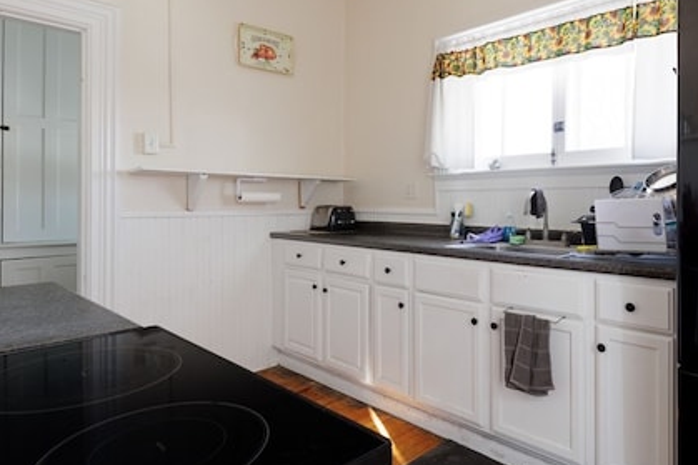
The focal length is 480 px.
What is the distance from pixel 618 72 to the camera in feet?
6.88

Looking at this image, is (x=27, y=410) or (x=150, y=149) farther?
(x=150, y=149)

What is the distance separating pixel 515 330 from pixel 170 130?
7.05 ft

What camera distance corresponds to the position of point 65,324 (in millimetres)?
1215

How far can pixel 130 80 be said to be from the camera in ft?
8.82

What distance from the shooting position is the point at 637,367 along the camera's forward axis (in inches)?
61.2

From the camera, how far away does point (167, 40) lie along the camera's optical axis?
280 centimetres

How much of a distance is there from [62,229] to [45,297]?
2.53m

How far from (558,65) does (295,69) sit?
1777mm

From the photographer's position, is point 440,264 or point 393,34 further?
point 393,34

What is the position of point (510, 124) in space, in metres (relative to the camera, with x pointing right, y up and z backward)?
(0.90, 0.60, -2.55)

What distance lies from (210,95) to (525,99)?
6.06ft

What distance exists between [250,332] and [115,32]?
1892 mm

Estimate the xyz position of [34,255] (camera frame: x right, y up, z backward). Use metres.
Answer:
(-2.18, -0.15, -3.64)

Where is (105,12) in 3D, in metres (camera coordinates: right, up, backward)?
(-1.24, 1.15, -2.58)

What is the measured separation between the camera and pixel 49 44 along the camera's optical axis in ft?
11.9

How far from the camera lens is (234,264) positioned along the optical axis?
10.2 ft

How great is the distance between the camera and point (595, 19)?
2100mm

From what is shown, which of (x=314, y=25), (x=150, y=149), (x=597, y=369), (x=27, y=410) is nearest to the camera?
(x=27, y=410)

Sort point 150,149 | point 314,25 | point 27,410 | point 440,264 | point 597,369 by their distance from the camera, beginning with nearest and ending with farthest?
point 27,410 → point 597,369 → point 440,264 → point 150,149 → point 314,25

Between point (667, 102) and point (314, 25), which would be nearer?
point (667, 102)

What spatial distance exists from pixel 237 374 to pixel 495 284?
4.48 feet

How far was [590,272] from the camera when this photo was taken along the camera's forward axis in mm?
1645
